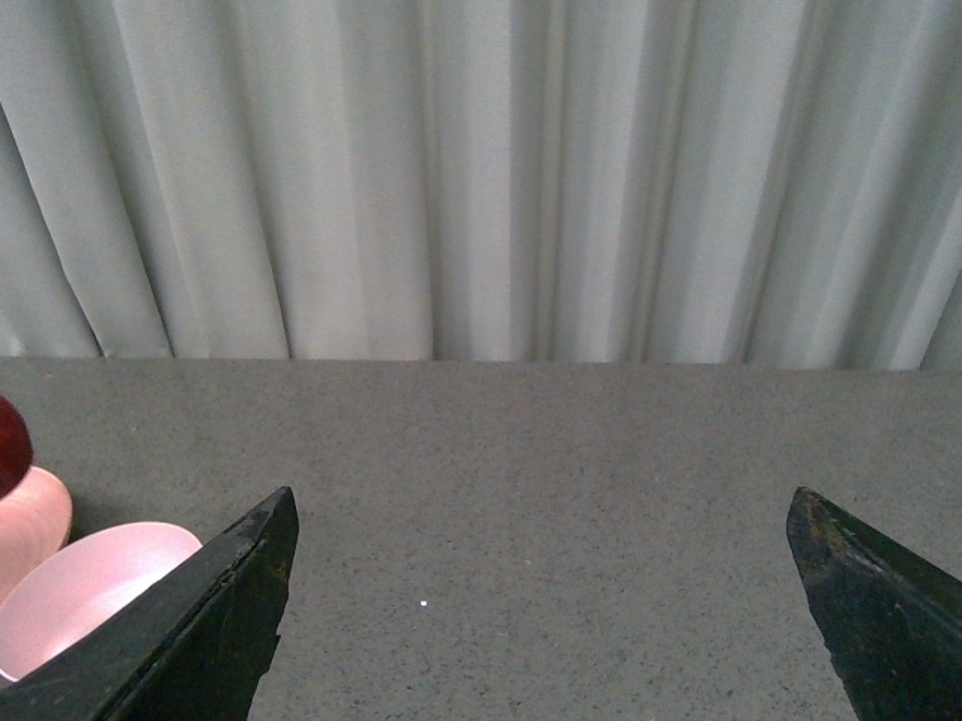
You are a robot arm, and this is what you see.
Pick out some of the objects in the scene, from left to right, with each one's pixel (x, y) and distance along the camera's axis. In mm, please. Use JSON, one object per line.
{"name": "pink bowl", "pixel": [36, 515], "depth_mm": 485}
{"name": "pink bowl", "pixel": [92, 579], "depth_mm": 412}
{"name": "gray curtain", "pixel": [770, 182], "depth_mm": 619}

